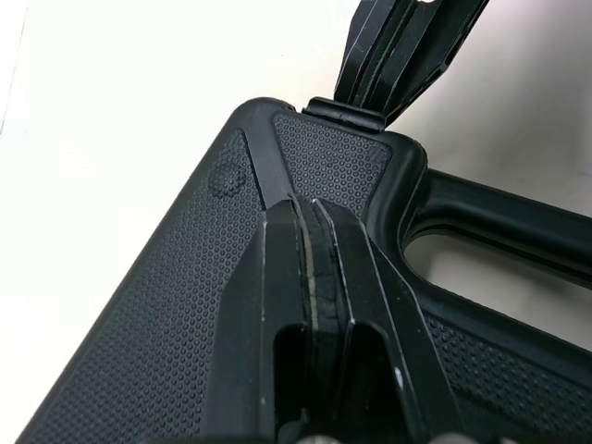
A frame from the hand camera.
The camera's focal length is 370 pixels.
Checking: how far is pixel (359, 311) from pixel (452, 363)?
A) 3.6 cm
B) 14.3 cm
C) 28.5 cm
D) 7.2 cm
A
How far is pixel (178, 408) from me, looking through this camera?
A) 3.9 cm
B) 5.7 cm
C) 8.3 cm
C
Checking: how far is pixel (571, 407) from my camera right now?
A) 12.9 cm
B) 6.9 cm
B
